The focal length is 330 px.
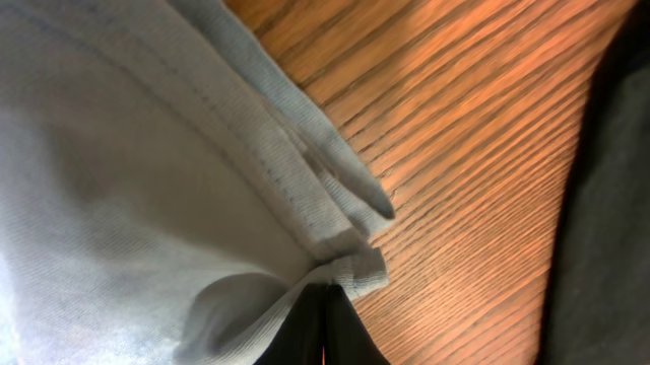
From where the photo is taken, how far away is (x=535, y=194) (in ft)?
0.431

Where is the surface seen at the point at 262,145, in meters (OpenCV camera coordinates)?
(-0.016, -0.010, 0.091)

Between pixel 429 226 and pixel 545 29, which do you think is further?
pixel 429 226

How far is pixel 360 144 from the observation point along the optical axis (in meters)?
0.103

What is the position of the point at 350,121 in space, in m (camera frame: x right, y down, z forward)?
(0.009, -0.018, 0.099)

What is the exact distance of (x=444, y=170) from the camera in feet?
0.379

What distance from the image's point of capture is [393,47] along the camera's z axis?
0.300 ft

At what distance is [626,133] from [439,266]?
0.279 ft

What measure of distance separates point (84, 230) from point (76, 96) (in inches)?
1.42

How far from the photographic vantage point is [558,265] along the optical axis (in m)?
0.154

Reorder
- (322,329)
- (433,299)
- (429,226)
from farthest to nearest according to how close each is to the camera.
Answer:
(433,299), (429,226), (322,329)

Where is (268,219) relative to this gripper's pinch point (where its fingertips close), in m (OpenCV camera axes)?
(-0.016, -0.023, 0.006)

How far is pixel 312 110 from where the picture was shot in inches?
3.68

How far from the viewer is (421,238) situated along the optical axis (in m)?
0.128

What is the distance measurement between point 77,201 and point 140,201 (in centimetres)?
1.5

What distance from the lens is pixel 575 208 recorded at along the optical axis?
0.452 ft

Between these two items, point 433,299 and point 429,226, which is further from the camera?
point 433,299

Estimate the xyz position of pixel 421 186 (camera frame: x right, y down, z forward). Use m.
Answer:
(0.035, 0.002, 0.116)

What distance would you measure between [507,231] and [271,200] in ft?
0.335

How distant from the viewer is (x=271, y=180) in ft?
0.312

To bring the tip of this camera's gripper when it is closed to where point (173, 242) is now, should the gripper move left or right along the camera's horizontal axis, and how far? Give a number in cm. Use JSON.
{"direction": "left", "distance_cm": 4.3}

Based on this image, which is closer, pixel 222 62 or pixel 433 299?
pixel 222 62

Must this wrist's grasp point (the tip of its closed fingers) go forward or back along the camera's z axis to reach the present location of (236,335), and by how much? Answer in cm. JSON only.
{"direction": "forward", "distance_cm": 1.8}

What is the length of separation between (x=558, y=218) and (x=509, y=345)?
8.5cm

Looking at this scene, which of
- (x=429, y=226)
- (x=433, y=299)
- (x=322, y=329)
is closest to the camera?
(x=322, y=329)

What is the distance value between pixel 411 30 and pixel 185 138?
6.9 centimetres

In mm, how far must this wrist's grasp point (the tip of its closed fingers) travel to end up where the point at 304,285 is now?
12
